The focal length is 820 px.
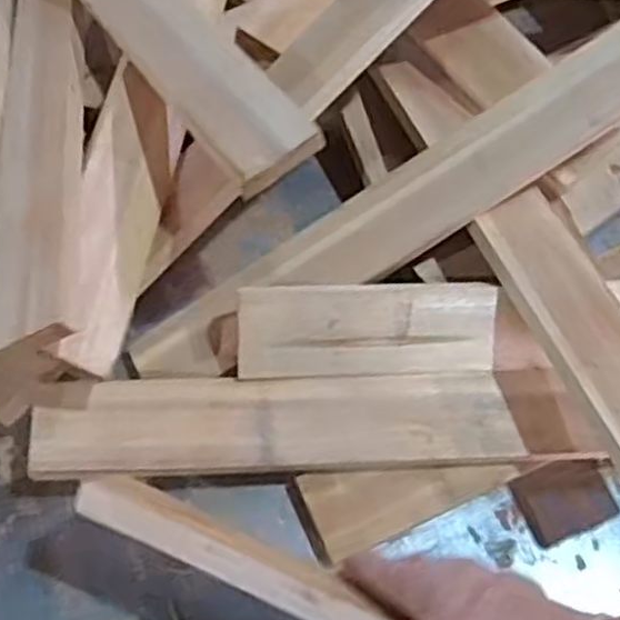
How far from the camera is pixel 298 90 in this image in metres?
0.660

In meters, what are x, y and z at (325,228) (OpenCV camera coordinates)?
(0.013, -0.070, 0.694)

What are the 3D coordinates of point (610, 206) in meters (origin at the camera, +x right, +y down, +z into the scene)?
(0.283, -0.098, 0.768)

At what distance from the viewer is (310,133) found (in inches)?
22.09

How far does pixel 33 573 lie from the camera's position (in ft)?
2.050

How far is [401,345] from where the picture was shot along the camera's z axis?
657 mm

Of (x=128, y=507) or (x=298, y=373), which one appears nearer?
(x=128, y=507)

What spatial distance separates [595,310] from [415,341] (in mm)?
138

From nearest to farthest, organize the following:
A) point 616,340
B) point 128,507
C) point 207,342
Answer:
point 128,507
point 616,340
point 207,342

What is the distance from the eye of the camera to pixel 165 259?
0.642 meters

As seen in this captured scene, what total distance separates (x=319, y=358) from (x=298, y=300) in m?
0.050

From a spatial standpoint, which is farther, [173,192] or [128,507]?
[173,192]

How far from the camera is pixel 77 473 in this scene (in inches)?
23.99

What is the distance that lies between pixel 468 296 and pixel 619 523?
215 mm

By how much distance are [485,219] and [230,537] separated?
1.037ft

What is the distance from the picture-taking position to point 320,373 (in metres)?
0.647

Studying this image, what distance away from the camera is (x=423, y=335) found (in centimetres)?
65.9

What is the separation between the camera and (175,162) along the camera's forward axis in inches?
26.11

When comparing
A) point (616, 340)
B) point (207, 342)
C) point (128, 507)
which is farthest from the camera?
point (207, 342)

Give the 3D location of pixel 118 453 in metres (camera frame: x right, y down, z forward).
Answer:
(-0.140, 0.104, 0.615)

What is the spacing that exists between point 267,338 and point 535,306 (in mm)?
206

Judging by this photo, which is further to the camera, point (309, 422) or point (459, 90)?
point (459, 90)

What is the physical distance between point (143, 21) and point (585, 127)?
1.205 ft
